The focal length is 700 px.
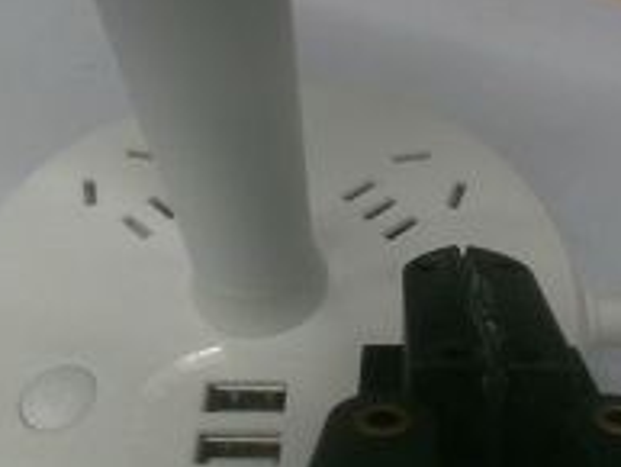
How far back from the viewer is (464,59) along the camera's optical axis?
0.215 m

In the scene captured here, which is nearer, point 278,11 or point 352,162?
point 278,11

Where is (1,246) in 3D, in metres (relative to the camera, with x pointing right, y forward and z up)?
(-0.057, 0.138, -0.003)

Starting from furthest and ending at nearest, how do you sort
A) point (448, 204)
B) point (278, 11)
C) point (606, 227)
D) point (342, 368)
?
1. point (606, 227)
2. point (448, 204)
3. point (342, 368)
4. point (278, 11)

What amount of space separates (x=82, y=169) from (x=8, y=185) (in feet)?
0.172

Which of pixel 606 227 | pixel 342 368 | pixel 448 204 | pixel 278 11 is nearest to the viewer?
pixel 278 11

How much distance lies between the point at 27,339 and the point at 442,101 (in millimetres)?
129

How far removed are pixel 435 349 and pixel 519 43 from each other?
6.54 inches

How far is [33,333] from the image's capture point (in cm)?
12.5

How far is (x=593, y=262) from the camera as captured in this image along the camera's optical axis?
0.162m

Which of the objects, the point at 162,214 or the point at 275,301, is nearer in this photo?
the point at 275,301

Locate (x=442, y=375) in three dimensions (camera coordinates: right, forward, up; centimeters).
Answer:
(1.5, 7.6, -1.6)

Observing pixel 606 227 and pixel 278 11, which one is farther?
pixel 606 227

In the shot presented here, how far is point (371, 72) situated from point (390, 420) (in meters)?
0.157

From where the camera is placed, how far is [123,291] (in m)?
0.129

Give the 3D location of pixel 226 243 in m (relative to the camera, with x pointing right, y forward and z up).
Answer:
(-0.012, 0.108, -0.002)

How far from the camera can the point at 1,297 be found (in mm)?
131

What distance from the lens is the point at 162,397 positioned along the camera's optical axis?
4.53 inches

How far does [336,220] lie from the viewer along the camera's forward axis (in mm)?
135

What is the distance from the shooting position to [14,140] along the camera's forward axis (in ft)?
0.664

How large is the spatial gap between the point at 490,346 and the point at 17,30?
0.682 feet

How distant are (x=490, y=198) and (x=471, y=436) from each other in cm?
7.1

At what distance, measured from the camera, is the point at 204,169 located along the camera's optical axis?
0.316ft
